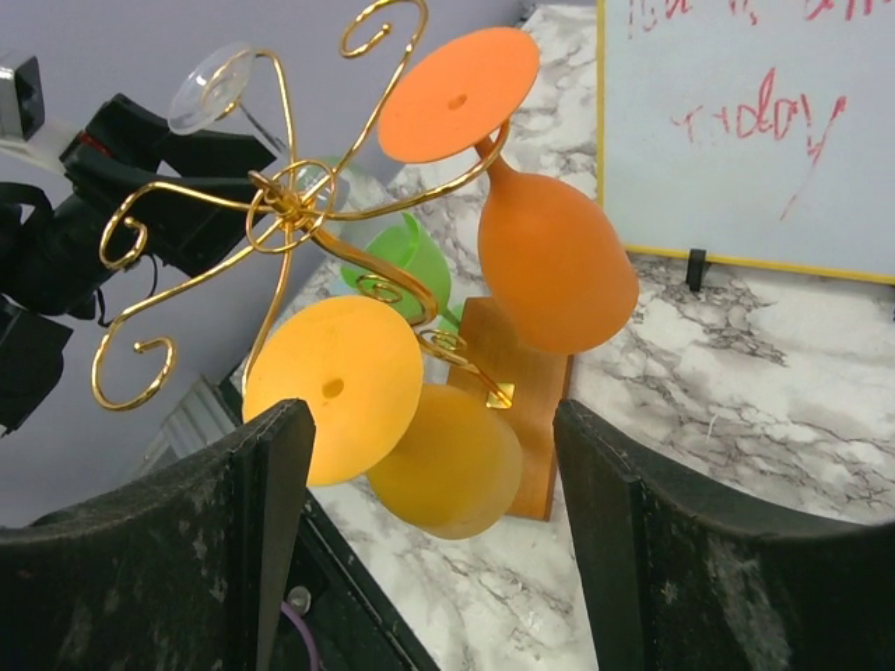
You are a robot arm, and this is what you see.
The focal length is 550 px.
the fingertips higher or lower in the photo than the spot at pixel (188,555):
higher
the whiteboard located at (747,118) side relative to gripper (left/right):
right
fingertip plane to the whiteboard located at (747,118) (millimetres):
314
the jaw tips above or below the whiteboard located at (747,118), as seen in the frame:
below
